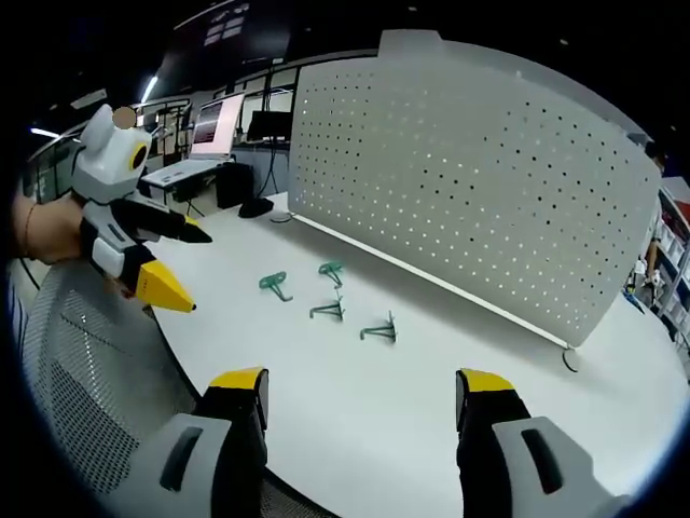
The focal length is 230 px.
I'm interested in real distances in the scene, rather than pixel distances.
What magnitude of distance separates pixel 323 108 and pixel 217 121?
51.5 cm

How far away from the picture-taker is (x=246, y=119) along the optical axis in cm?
397.8

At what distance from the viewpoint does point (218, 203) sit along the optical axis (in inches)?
95.69

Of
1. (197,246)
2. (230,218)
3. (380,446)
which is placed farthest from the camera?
(230,218)

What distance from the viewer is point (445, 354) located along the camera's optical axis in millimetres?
259

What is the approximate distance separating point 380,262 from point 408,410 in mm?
276

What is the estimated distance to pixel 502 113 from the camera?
0.216 meters

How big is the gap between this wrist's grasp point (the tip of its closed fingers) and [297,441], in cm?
12.3

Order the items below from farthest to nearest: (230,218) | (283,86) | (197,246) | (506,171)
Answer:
(283,86) → (230,218) → (197,246) → (506,171)

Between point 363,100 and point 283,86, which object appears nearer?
point 363,100

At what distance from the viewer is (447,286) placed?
37.9 cm

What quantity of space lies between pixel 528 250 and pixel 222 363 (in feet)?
1.413

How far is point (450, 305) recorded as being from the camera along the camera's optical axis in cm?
34.2

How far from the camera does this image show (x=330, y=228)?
0.485m

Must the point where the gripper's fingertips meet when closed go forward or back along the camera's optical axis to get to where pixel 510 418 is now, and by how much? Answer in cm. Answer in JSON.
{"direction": "back", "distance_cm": 7.4}

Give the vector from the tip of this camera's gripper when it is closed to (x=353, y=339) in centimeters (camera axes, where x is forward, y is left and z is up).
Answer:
(13.8, 1.8, -3.5)

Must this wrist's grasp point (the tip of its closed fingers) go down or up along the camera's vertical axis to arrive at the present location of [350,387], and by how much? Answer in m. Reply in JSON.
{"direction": "down", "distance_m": 0.071}

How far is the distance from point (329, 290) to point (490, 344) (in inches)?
9.94

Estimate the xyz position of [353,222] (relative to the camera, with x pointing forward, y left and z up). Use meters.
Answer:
(0.445, 0.011, 0.083)

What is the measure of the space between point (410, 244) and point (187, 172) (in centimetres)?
66.8

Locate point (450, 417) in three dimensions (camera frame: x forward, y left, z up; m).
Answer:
(0.186, -0.096, -0.159)

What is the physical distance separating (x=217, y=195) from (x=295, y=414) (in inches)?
115.44

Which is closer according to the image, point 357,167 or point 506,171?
point 506,171

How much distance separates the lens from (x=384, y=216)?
0.400m

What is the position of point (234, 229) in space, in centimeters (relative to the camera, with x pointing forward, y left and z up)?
(45.8, 28.1, 8.0)

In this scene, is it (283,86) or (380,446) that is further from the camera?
(283,86)

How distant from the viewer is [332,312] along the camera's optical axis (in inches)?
11.80
